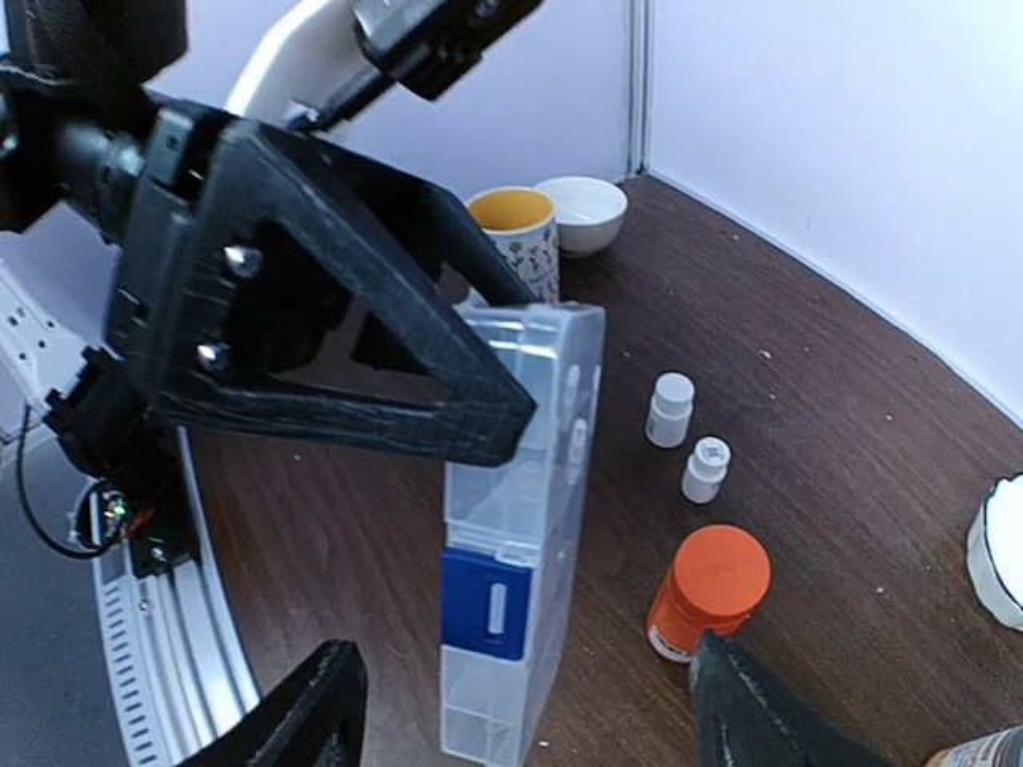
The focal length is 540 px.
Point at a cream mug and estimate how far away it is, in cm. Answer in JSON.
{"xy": [513, 214], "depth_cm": 50.7}
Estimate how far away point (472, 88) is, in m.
0.608
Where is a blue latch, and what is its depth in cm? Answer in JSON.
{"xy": [485, 592], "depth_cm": 11.1}
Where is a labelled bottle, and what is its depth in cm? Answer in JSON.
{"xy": [668, 416], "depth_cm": 40.5}
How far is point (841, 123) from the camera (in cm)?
49.3
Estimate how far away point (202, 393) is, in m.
0.100
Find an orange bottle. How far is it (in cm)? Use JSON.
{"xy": [720, 576], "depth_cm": 24.9}
